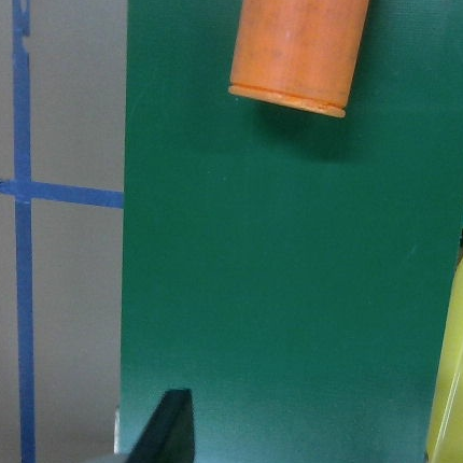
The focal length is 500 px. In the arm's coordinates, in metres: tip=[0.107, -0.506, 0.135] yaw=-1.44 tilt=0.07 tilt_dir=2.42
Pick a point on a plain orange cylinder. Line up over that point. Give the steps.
Plain orange cylinder: pixel (304, 13)
Where the gripper would land: (338, 320)
Error right in the picture ~ -0.011 m
Error up in the picture ~ 0.124 m
Picture right, in the arm's axes = (cos(yaw), sin(yaw)) = (cos(-1.44), sin(-1.44)) = (0.130, -0.991)
Picture up, in the arm's axes = (-sin(yaw), cos(yaw)) = (0.991, 0.130)
Move = error right * picture right + error up * picture up = -0.011 * (0.130, -0.991) + 0.124 * (0.991, 0.130) = (0.121, 0.027) m
Target = tip + move = (0.107, -0.506) + (0.121, 0.027) = (0.228, -0.479) m
Distance to move = sqrt(0.121**2 + 0.027**2) = 0.124 m
Lined up already (within 0.02 m)? 0.124 >= 0.02, so no
